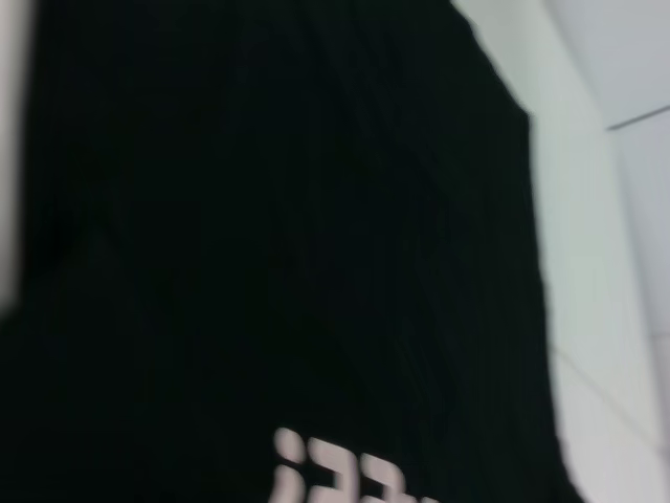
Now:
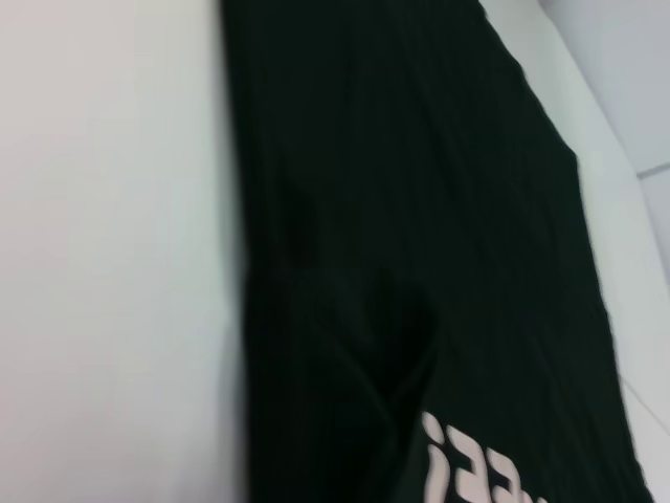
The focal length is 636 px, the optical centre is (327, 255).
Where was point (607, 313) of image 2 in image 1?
[545, 284]
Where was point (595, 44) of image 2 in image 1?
out of view
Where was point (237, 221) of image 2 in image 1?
[15, 238]
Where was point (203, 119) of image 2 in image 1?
out of view
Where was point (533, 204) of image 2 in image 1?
[464, 174]
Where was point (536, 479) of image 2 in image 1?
[425, 477]
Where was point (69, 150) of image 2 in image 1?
out of view
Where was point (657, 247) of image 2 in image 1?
[623, 204]
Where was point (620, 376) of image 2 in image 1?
[553, 350]
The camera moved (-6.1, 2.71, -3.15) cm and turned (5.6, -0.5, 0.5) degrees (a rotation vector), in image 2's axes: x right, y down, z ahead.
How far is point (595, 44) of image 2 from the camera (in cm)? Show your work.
In image 1: out of view, so can't triangulate
Estimated depth ≈ 97.7 cm
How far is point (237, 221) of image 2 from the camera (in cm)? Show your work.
In image 1: (15, 238)
Lens distortion: small
Without the rotation = (15, 238) rotated by (-5.6, 0.5, -0.5) degrees = (21, 303)
Parallax in x = 21 − 237 = -216 px
Pixels from centre = 21 − 327 = -306 px
Depth = (focal length × move right − pixels from centre × move ahead) ÷ parallax = (636 × (-6.1) − (-306) × (-3.15)) ÷ (-216) = (-3879.6 − 963.9) ÷ (-216) = -4843.5 ÷ (-216) = 22.4 cm
